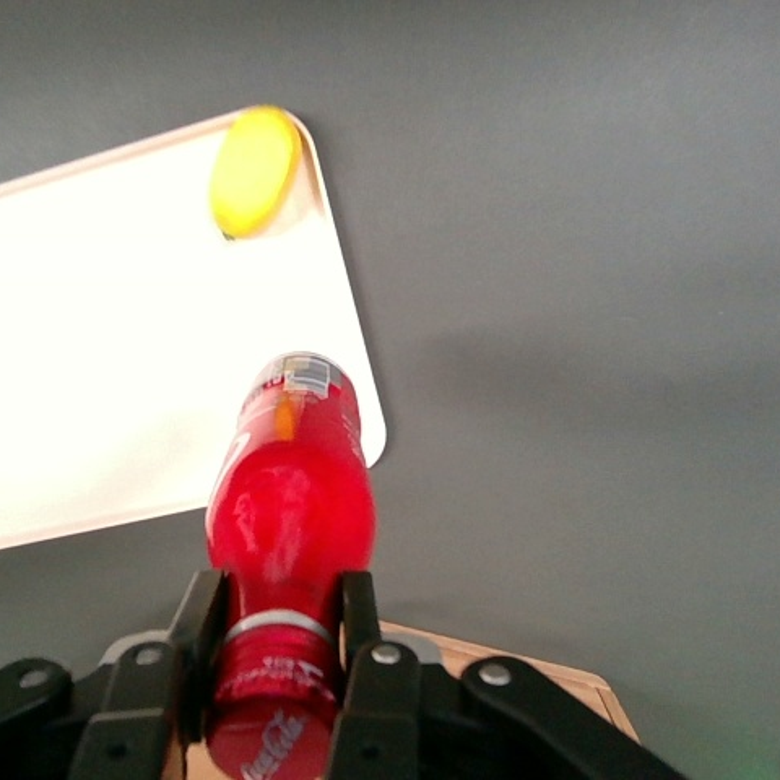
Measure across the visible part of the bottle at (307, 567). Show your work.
True size ≈ 4.1 cm
Opposite edges: (212, 567), (368, 567)
Size in pixels = 368 - 212 = 156 px
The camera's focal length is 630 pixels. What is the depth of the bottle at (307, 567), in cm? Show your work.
Distance from the camera = focal length × true size / size in pixels = 630 × 4.1 / 156 = 16.6 cm
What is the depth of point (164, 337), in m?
0.448
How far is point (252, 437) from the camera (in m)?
0.195
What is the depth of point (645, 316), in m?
0.426
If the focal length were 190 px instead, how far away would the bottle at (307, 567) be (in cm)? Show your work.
Distance from the camera = focal length × true size / size in pixels = 190 × 4.1 / 156 = 5.0 cm
